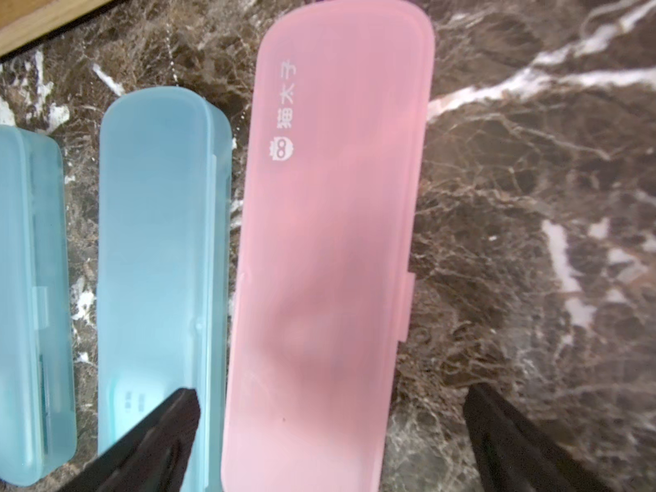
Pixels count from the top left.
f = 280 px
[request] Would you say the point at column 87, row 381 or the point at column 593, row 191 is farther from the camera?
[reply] The point at column 87, row 381 is further.
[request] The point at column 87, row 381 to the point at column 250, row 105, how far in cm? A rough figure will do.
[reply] The distance is about 20 cm.
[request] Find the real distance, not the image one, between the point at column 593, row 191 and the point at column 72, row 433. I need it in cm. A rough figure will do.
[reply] approx 31 cm
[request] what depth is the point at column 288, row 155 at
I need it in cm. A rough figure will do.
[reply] 12 cm, roughly.
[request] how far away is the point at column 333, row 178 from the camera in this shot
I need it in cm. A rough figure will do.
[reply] That's 11 cm.
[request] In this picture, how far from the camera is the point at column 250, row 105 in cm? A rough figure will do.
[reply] Close to 14 cm.
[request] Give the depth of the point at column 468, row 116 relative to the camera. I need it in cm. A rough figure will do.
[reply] It's 11 cm away.
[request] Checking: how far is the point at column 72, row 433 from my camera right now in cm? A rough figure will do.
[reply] Close to 18 cm.
